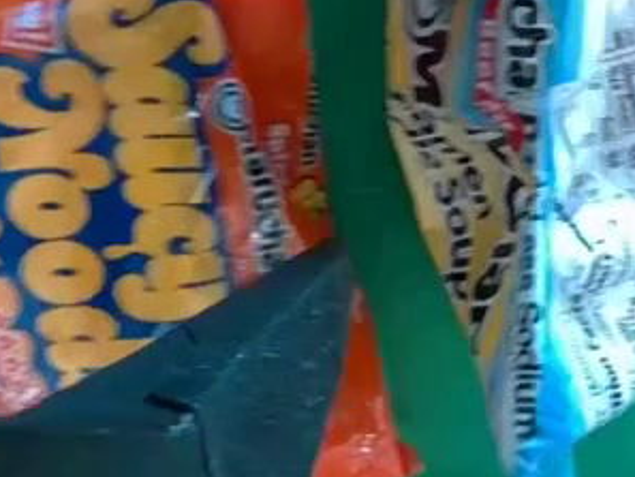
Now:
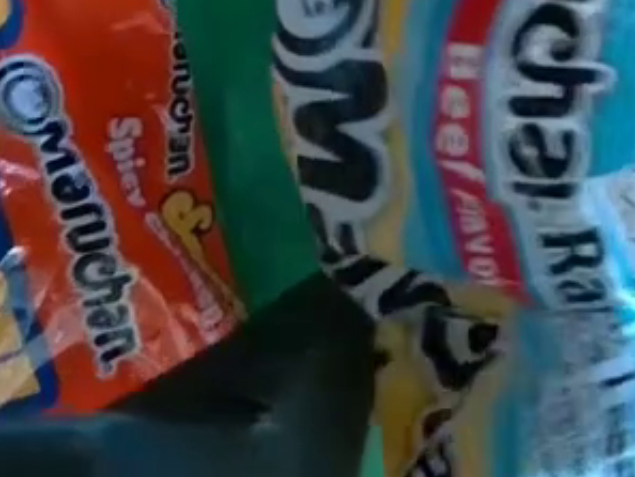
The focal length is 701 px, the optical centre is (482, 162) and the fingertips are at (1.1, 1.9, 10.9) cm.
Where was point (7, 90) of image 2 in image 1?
[222, 101]
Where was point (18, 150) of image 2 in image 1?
[227, 140]
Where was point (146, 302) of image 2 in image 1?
[294, 250]
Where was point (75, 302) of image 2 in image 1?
[255, 246]
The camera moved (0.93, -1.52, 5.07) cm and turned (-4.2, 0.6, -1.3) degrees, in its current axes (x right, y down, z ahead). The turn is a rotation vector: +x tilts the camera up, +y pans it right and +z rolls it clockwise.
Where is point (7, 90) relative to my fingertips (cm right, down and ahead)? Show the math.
Same point in image 1: (222, 101)
Lens distortion: small
Corrected for the turn = (222, 101) rotated by (4.2, -0.6, 1.3) degrees = (213, 42)
Shift in x = 213 − 7 = 206 px
Pixels from centre = 213 − 482 = -269 px
Depth = (focal length × move right − pixels from centre × move ahead) / shift = (701 × 0.93 − (-269) × 5.07) / 206 = (651.93 − (-1363.83)) / 206 = 2015.76 / 206 = 9.8 cm
Right of the camera = (x − centre x) × depth / focal length = (7 − 482) × 9.8 / 701 = -6.6 cm
Down from the camera = (y − centre y) × depth / focal length = (90 − 162) × 9.8 / 701 = -1.0 cm
From the fingertips = (right, down, depth) − fingertips = (-6.6, -1.0, 9.8) − (1.1, 1.9, 10.9) = (-7.7, -2.9, -1.1) cm
Is that point where the fingertips would close? no
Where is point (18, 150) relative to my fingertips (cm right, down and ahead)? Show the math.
Same point in image 1: (227, 140)
Lens distortion: small
Corrected for the turn = (227, 140) rotated by (4.2, -0.6, 1.3) degrees = (218, 82)
Shift in x = 218 − 18 = 200 px
Pixels from centre = 218 − 482 = -264 px
Depth = (focal length × move right − pixels from centre × move ahead) / shift = (701 × 0.93 − (-264) × 5.07) / 200 = (651.93 − (-1338.48)) / 200 = 1990.41 / 200 = 10.0 cm
Right of the camera = (x − centre x) × depth / focal length = (18 − 482) × 10.0 / 701 = -6.6 cm
Down from the camera = (y − centre y) × depth / focal length = (150 − 162) × 10.0 / 701 = -0.2 cm
From the fingertips = (right, down, depth) − fingertips = (-6.6, -0.2, 10.0) − (1.1, 1.9, 10.9) = (-7.7, -2.1, -0.9) cm
Is that point where the fingertips would close? no
